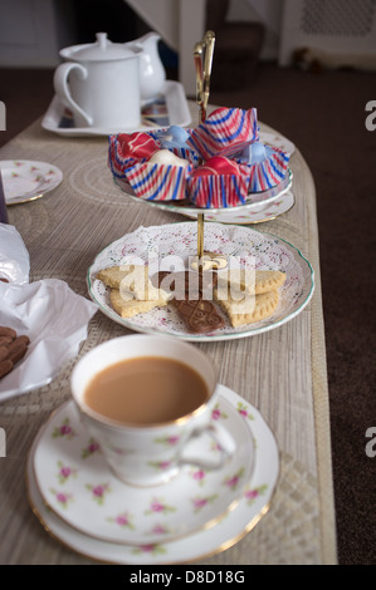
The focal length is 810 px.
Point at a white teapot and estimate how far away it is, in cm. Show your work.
Pixel: (101, 84)
Edges: (81, 45), (125, 128)
Apparent size = √((125 - 81)² + (128 - 45)²) = 94 px
Actual size ≈ 12.2 cm
Depth = focal length · actual size / apparent size = 810 · 12.2 / 94 = 105.1 cm
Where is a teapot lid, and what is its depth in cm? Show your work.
Pixel: (98, 50)
Edges: (60, 52), (136, 50)
Apparent size = √((136 - 60)² + (52 - 50)²) = 76 px
Actual size ≈ 9.7 cm
Depth = focal length · actual size / apparent size = 810 · 9.7 / 76 = 103.4 cm
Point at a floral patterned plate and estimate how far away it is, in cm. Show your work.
Pixel: (198, 539)
Edges: (62, 541), (278, 471)
Apparent size = √((278 - 62)² + (541 - 471)²) = 227 px
Actual size ≈ 14.9 cm
Depth = focal length · actual size / apparent size = 810 · 14.9 / 227 = 53.2 cm
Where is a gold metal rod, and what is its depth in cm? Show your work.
Pixel: (201, 101)
Edges: (199, 271), (209, 30)
Apparent size = √((209 - 199)² + (271 - 30)²) = 241 px
Actual size ≈ 19.4 cm
Depth = focal length · actual size / apparent size = 810 · 19.4 / 241 = 65.2 cm
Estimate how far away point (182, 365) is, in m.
0.578
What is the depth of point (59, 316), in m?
0.690
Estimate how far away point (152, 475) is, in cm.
54.6
